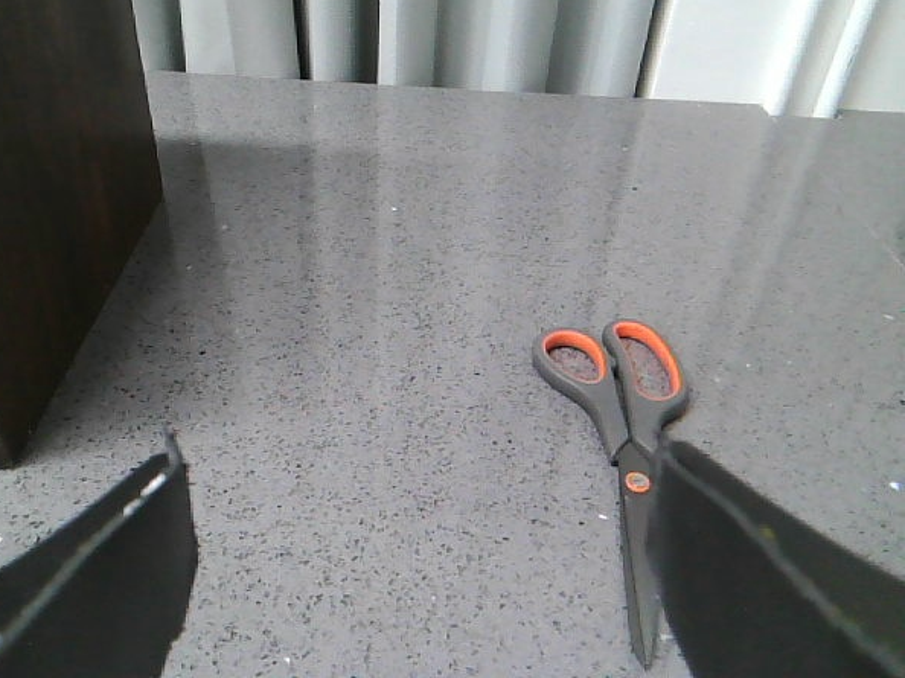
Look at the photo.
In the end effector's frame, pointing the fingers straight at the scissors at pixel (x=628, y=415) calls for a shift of 10.3 cm right and 11.2 cm down.
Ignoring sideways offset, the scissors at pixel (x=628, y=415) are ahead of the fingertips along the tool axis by 22.2 cm.
